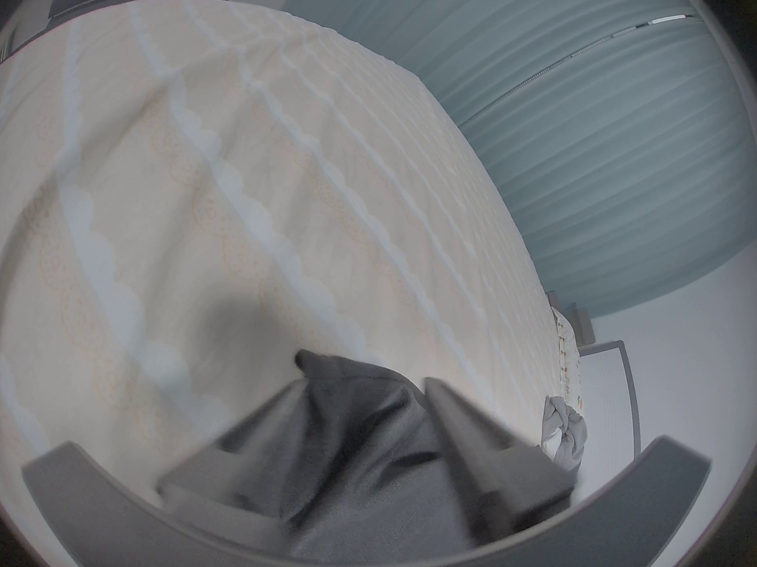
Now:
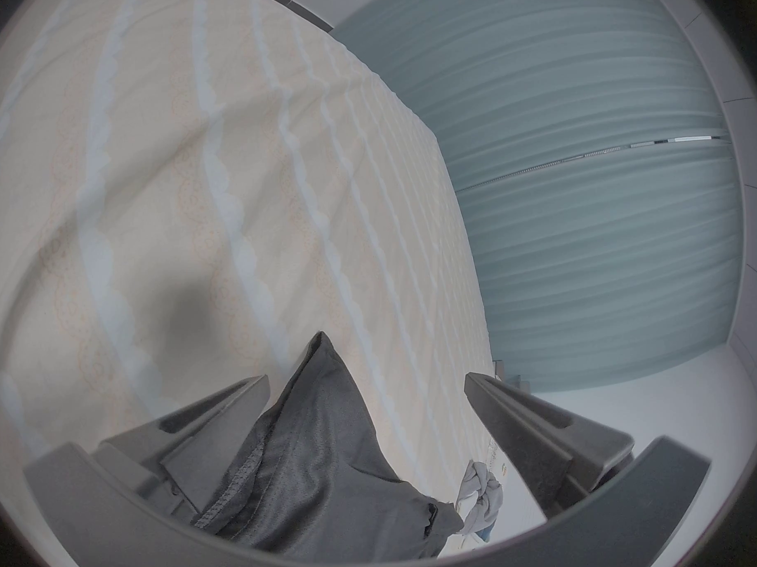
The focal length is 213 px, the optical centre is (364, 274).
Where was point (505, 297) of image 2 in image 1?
[542, 221]
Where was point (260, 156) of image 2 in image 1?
[229, 99]
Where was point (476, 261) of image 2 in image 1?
[502, 191]
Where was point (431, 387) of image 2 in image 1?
[490, 314]
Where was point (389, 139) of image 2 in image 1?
[366, 76]
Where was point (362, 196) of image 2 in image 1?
[352, 122]
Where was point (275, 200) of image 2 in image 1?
[253, 130]
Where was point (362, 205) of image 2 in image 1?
[354, 129]
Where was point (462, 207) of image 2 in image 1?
[470, 140]
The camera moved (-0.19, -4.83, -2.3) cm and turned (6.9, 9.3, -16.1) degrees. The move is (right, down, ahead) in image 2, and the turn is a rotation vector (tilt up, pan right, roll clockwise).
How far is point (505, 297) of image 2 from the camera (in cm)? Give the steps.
Match in image 1: (542, 221)
Lens distortion: too large to triangulate
Estimated depth ≈ 125.5 cm
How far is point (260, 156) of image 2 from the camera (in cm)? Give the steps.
Match in image 1: (229, 99)
Lens distortion: too large to triangulate
Estimated depth ≈ 13.0 cm
